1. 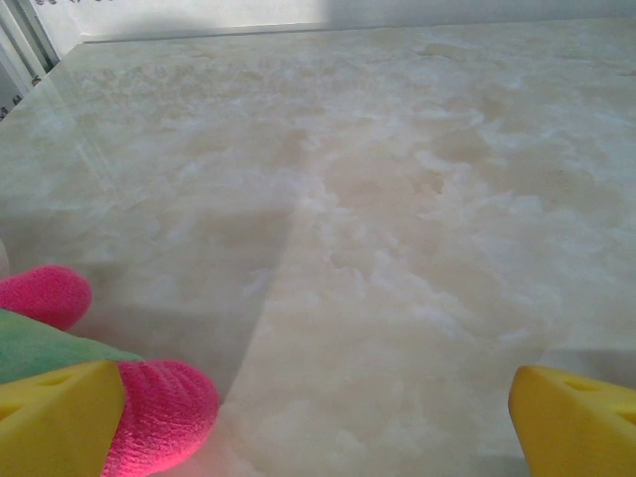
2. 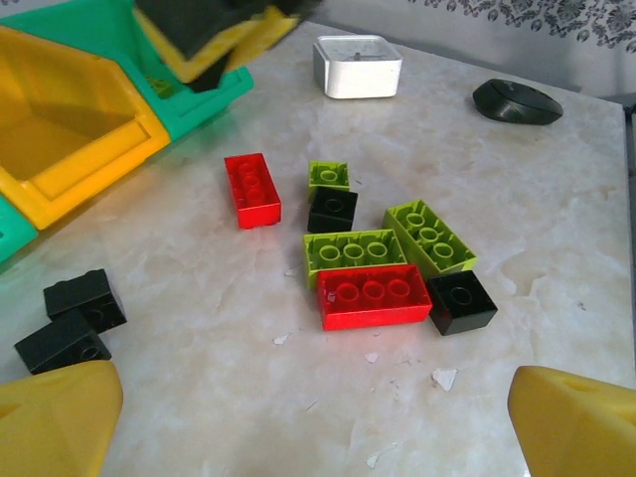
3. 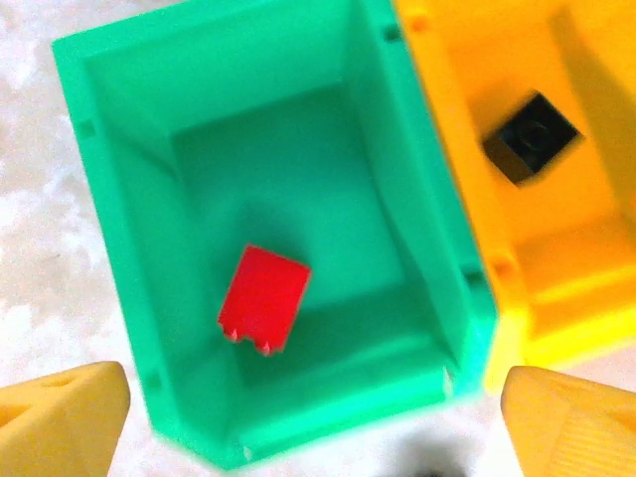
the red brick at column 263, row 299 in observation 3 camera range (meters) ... 0.177
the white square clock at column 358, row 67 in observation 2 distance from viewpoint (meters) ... 0.413
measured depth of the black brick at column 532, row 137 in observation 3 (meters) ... 0.185
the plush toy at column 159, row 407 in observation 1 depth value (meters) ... 0.118
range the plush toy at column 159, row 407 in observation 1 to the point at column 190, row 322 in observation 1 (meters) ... 0.065
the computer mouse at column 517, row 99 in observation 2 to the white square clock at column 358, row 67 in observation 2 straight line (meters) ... 0.173
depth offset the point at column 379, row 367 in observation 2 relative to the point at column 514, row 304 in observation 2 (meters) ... -0.036
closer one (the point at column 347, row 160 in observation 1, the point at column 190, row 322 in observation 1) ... point at column 190, row 322 in observation 1
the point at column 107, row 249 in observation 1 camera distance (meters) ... 0.213
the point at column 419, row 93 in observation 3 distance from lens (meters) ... 0.135
